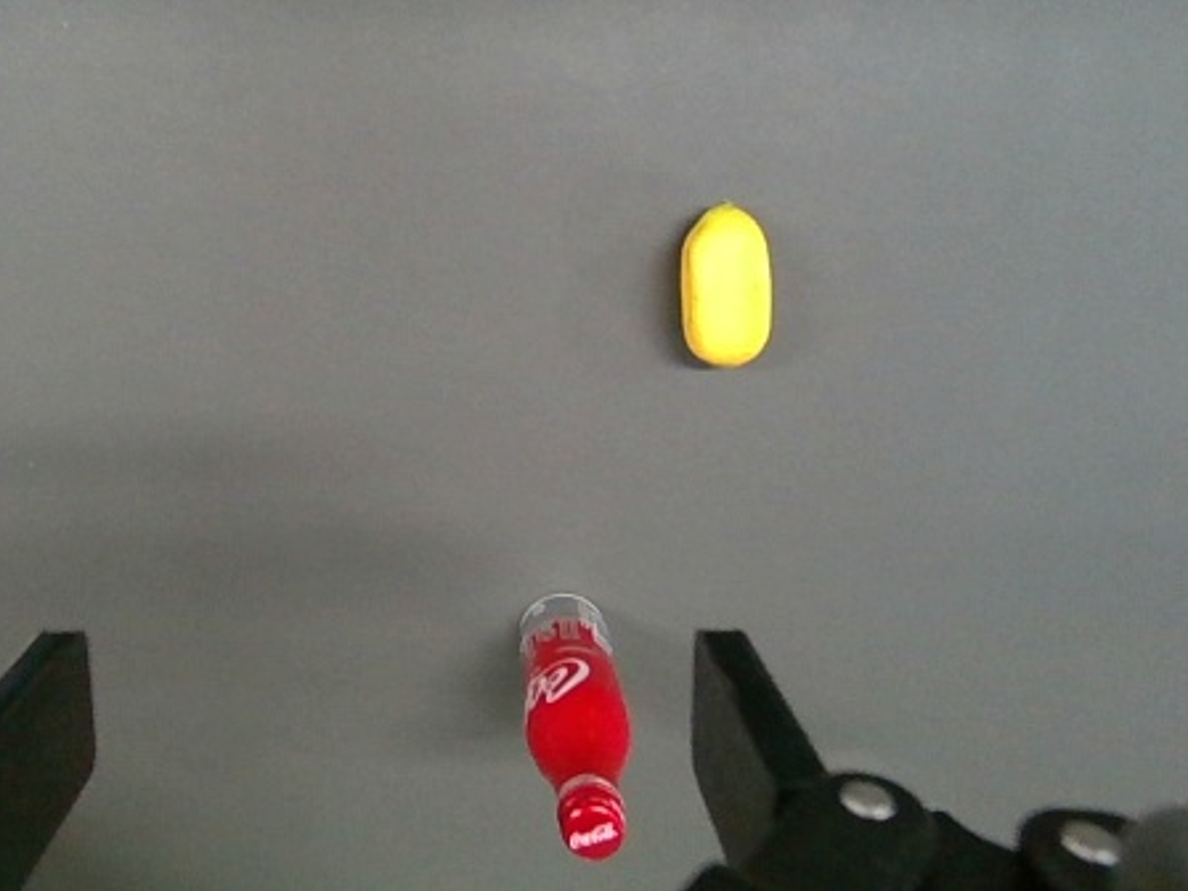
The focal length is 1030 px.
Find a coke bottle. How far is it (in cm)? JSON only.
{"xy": [576, 730], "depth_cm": 48.1}
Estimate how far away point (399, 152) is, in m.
0.58
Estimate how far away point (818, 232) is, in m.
0.58
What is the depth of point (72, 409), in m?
0.60
